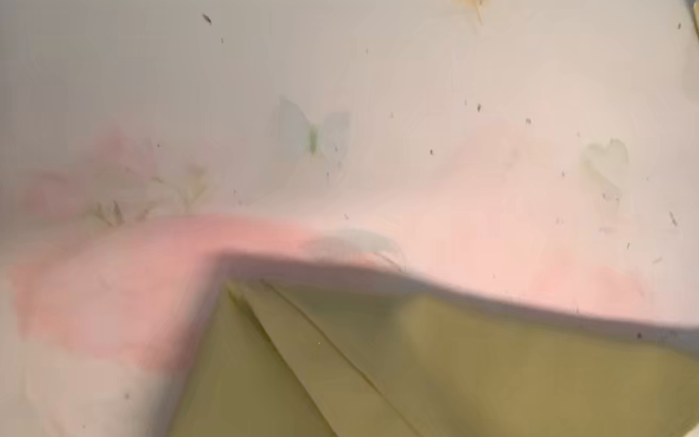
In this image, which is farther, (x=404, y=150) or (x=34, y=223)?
(x=404, y=150)

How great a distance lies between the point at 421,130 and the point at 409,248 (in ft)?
0.227

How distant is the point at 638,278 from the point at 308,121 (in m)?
0.224

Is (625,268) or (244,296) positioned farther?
(625,268)

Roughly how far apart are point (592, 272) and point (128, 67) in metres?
0.281

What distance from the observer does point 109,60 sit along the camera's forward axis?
11.89 inches

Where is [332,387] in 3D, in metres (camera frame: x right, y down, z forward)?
(-0.006, 0.074, 0.248)

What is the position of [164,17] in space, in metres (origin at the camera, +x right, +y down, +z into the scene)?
(-0.094, -0.097, 0.315)

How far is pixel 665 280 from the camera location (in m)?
0.323

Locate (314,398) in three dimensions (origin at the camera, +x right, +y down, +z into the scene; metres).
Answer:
(-0.015, 0.078, 0.247)

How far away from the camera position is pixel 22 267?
26.5cm

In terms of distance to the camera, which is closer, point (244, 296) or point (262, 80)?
point (244, 296)

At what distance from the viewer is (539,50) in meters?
0.359

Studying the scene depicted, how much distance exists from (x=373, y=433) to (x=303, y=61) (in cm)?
19.5

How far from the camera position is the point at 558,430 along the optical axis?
0.266m

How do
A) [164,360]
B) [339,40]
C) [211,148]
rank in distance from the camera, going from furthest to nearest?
[339,40] > [211,148] > [164,360]

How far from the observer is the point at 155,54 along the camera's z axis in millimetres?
307

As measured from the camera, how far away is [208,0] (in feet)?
1.058

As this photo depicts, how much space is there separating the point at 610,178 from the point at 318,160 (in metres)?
0.193

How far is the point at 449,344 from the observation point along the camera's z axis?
0.273m

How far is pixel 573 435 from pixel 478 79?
208 millimetres

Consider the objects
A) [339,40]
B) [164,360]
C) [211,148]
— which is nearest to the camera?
[164,360]

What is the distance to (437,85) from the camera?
1.097 feet
